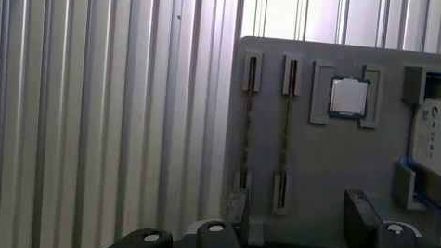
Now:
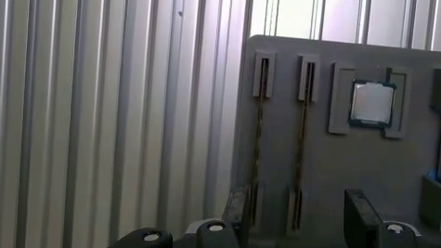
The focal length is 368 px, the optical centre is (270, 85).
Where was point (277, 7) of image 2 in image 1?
[264, 12]
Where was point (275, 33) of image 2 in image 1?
[263, 34]
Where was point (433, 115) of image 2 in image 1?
[404, 107]
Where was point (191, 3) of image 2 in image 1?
[188, 7]
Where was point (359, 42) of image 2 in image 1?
[339, 41]
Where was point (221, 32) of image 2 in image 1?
[215, 34]
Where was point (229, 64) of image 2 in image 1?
[222, 62]
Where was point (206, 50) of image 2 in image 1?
[202, 50]
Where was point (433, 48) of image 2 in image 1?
[404, 48]
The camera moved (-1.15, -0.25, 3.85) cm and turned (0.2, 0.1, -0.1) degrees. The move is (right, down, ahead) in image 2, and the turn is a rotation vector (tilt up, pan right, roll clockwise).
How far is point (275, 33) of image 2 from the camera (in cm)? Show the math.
Match in image 1: (263, 34)
Lens distortion: small
Corrected for the turn = (263, 34) rotated by (-0.2, -0.1, 0.1) degrees = (262, 35)
Parallax in x = 262 - 275 = -13 px
Pixels from centre = 262 - 270 = -8 px
Depth = (focal length * move right - pixels from centre * move ahead) / parallax = (368 * (-1.15) - (-8) * 3.85) / (-13) = (-423.2 - (-30.8)) / (-13) = -392.4 / (-13) = 30.2 cm
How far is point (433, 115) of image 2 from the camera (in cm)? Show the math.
Match in image 1: (404, 107)
Lens distortion: small
Corrected for the turn = (404, 107) rotated by (-0.2, -0.1, 0.1) degrees = (403, 109)
Parallax in x = 403 - 433 = -30 px
Pixels from centre = 403 - 270 = 133 px
Depth = (focal length * move right - pixels from centre * move ahead) / parallax = (368 * (-1.15) - 133 * 3.85) / (-30) = (-423.2 - 512.05) / (-30) = -935.25 / (-30) = 31.2 cm
